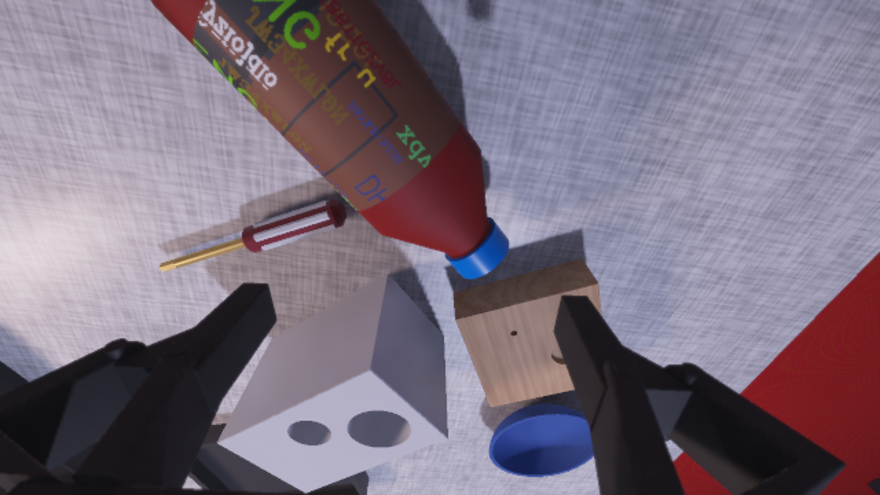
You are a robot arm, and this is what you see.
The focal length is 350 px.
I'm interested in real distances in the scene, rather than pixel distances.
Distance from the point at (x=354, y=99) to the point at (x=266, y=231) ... 10 cm
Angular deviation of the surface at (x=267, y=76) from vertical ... 73°
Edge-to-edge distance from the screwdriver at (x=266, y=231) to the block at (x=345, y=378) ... 4 cm
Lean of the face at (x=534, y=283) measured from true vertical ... 0°
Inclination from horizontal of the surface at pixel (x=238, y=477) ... 0°
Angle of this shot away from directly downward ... 31°
